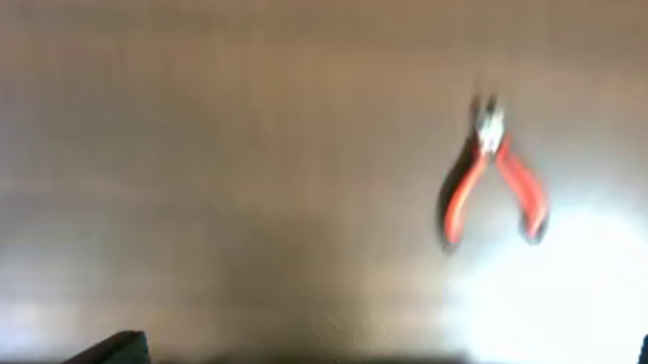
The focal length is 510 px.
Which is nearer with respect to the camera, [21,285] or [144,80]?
[144,80]

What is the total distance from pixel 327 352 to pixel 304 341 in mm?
21

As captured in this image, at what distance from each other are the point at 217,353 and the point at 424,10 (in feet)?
1.006

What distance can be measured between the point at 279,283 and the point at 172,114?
14.8 cm

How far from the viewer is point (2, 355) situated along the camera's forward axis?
433 millimetres

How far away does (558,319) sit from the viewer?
1.260 ft

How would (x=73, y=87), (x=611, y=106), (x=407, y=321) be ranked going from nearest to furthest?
(x=611, y=106) → (x=73, y=87) → (x=407, y=321)

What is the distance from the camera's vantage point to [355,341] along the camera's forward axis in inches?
15.91

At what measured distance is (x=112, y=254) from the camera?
402 mm

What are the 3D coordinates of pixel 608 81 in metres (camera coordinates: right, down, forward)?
(0.201, -0.071, 0.334)

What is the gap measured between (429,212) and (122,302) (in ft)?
0.807

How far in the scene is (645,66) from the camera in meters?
0.328

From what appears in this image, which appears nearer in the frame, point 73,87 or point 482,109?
point 482,109

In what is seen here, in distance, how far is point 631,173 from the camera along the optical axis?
13.73 inches

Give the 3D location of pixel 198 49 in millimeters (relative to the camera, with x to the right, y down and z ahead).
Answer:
(-84, -91, 356)

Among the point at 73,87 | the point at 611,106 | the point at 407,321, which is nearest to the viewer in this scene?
the point at 611,106

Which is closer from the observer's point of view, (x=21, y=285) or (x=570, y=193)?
(x=570, y=193)

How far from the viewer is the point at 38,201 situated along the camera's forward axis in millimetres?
396

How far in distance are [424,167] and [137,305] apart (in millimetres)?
245

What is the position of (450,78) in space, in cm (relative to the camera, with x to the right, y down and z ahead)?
(8.9, -7.3, 34.4)

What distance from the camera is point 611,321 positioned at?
381 millimetres

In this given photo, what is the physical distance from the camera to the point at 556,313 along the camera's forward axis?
1.257ft

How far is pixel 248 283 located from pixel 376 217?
0.366 ft
